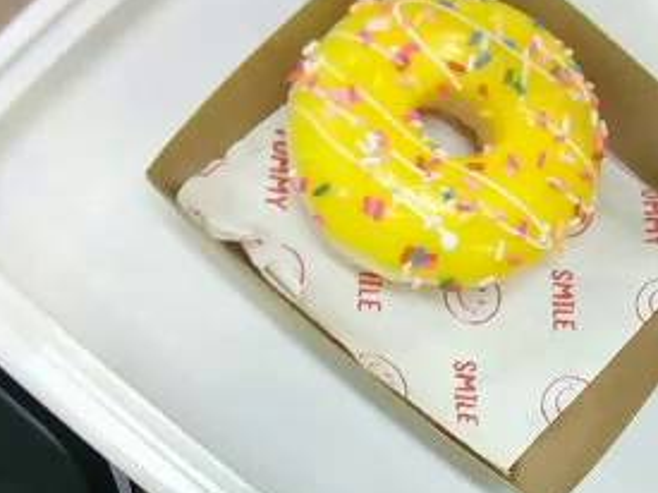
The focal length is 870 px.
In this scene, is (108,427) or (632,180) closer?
(108,427)

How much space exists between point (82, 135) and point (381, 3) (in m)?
0.096

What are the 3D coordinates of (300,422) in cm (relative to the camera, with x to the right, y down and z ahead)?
(-0.9, 4.9, 24.2)

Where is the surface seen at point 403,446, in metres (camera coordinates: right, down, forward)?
(0.021, 0.057, 0.243)

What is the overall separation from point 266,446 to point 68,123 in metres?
0.113

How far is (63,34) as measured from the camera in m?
0.246

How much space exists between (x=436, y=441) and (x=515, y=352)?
3.5cm

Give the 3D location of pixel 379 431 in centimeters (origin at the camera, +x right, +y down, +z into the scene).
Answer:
(1.4, 5.3, 24.4)

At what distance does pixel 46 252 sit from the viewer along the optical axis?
0.803 feet

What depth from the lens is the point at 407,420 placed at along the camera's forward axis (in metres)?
0.245

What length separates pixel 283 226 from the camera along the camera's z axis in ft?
0.812

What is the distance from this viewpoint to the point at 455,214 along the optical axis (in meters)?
0.223

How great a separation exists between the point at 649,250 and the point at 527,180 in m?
0.059

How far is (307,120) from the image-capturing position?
0.757ft

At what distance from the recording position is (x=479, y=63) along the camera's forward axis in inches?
9.32

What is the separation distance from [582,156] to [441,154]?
0.130 ft

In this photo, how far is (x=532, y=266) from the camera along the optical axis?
0.237m

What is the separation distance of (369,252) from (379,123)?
0.034 m

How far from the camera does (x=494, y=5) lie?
0.810 ft
